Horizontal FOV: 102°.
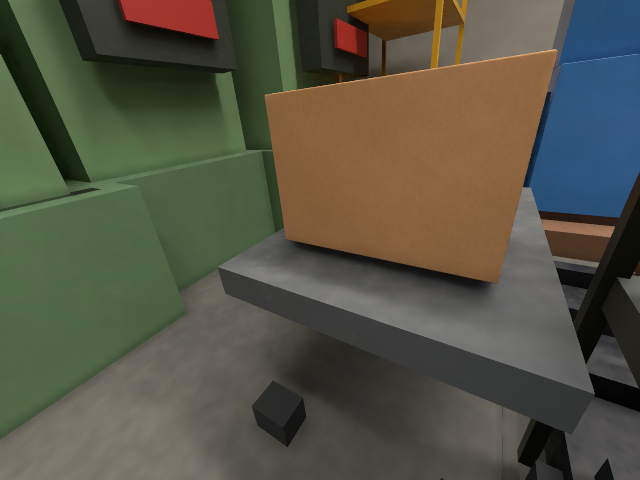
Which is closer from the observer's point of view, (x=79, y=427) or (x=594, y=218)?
(x=79, y=427)

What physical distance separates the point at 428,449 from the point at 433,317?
0.494 metres

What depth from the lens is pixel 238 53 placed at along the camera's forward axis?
1528 millimetres

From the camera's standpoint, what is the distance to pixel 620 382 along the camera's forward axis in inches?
20.77

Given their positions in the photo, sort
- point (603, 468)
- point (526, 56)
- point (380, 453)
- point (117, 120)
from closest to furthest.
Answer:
point (526, 56) < point (603, 468) < point (380, 453) < point (117, 120)

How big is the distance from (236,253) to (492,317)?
55.15 inches

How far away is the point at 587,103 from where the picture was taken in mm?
1113

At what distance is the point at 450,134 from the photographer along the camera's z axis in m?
0.297

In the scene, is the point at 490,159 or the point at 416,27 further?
the point at 416,27

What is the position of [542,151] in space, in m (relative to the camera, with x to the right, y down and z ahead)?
(1.066, -0.424, 1.250)

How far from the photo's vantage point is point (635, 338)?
273 mm

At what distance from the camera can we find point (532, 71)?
24.2cm

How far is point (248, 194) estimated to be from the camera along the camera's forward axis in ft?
5.022

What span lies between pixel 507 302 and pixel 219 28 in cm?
149.5

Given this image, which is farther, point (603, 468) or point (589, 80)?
point (589, 80)

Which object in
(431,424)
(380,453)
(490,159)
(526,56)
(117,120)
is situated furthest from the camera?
(117,120)

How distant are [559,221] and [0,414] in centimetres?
224.0

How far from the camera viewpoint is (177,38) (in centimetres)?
103.2

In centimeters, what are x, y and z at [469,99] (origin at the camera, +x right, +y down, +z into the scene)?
(15.8, -14.8, 27.5)

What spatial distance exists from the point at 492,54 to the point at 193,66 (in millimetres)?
2542

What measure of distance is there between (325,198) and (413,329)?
0.231 metres

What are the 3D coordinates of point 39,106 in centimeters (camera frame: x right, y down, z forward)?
(-105.3, -50.1, 98.0)

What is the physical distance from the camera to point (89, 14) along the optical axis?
81.0 centimetres
